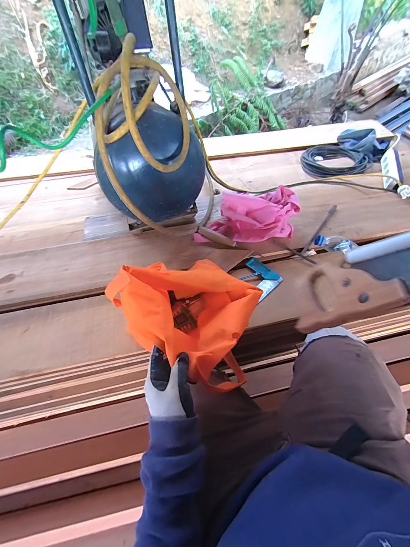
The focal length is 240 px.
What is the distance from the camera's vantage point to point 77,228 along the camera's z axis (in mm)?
899

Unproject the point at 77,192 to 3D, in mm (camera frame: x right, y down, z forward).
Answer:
(-588, -375, 1121)

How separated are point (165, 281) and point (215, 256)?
0.290m

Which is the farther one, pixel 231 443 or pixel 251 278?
pixel 251 278

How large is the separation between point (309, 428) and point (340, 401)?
78 millimetres

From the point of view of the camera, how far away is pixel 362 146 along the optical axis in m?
1.178

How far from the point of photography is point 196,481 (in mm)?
330

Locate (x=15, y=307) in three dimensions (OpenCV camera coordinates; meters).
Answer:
(-0.524, 0.093, 0.669)

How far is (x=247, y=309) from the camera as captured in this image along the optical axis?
17.33 inches

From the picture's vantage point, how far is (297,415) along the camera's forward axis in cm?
45.3

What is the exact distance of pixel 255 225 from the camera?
2.328ft

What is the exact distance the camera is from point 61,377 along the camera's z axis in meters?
0.585

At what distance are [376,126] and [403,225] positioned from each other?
0.953 metres

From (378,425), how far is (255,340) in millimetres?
311

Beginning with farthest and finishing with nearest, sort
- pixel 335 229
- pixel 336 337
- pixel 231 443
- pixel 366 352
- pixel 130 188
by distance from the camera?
pixel 335 229 > pixel 130 188 > pixel 336 337 > pixel 366 352 > pixel 231 443

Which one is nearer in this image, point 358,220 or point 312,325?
point 312,325

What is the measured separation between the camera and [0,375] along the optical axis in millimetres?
540

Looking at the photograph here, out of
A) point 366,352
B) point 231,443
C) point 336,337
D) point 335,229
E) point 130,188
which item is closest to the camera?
point 231,443

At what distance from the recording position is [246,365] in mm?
789

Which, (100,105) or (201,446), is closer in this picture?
(201,446)

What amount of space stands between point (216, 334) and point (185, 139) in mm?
467

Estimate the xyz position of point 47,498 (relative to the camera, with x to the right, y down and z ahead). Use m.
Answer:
(-0.426, 0.609, 0.657)

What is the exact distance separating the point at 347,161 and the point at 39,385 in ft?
4.856
